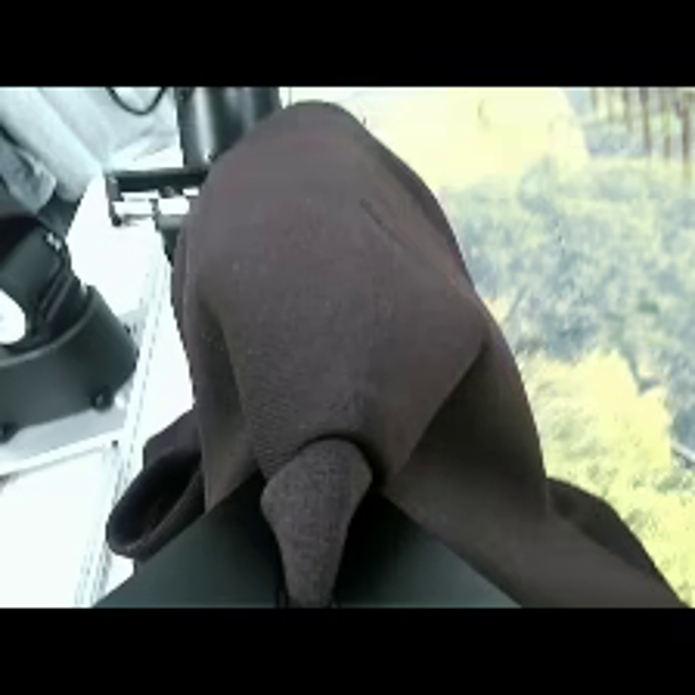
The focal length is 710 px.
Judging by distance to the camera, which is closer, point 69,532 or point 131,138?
point 69,532

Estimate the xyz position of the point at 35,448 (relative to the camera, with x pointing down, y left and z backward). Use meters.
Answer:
(0.057, 0.239, -0.641)

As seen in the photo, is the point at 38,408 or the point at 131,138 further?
the point at 131,138

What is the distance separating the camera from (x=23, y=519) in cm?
59.4

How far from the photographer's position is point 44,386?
0.624 metres

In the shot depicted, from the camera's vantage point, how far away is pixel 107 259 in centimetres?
91.1

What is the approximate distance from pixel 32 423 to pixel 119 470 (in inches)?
4.96

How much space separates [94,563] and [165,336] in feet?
0.863

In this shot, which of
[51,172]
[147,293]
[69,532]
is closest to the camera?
[69,532]

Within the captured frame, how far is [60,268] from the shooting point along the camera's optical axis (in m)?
0.626

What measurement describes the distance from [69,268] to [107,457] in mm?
174

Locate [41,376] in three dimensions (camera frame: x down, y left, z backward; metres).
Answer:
(-0.007, 0.225, -0.617)

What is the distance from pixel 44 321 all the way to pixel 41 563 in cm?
20.0

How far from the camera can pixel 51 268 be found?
0.618 m

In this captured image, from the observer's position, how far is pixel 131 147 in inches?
62.38

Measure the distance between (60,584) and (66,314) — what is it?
0.752 ft

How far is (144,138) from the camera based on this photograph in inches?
62.65

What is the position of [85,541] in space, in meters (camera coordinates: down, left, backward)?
(0.120, 0.166, -0.545)

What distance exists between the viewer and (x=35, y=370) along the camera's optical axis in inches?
24.10

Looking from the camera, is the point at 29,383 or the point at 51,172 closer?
the point at 29,383

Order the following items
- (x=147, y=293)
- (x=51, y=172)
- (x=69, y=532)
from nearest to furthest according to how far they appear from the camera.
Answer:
(x=69, y=532) < (x=147, y=293) < (x=51, y=172)

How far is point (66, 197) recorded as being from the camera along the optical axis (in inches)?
61.71

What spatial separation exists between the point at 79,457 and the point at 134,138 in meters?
1.166
